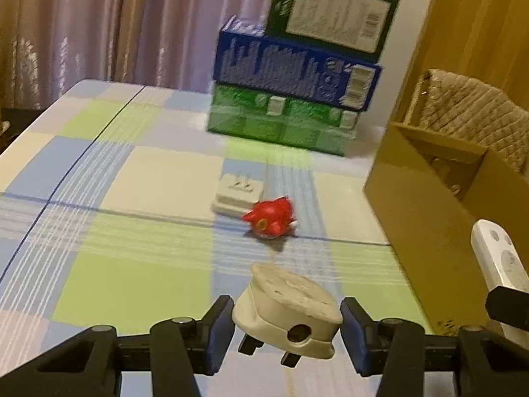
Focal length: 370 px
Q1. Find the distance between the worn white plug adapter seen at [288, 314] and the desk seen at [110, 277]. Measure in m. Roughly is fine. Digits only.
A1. 0.27

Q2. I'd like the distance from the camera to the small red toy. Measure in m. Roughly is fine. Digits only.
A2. 0.43

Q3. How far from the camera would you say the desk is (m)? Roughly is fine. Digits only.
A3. 0.34

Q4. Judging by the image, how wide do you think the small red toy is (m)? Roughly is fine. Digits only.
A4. 0.06

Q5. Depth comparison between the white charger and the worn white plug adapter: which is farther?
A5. white charger

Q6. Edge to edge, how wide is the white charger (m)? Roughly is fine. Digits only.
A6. 0.06

